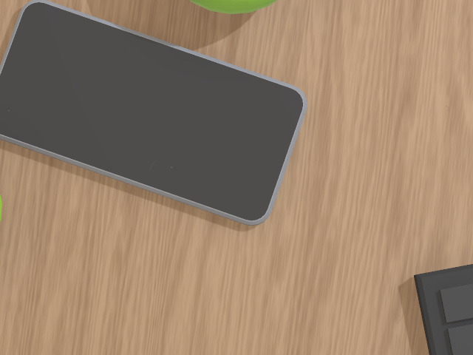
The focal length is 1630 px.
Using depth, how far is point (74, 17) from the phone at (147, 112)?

6.0 cm

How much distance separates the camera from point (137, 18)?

81.7 cm

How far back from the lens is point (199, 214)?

80.7 cm

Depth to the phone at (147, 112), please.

80.4 cm

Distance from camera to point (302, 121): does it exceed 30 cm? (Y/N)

Y

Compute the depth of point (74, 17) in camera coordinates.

80.9 cm

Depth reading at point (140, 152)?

80.2 cm

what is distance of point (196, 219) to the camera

80.7 cm

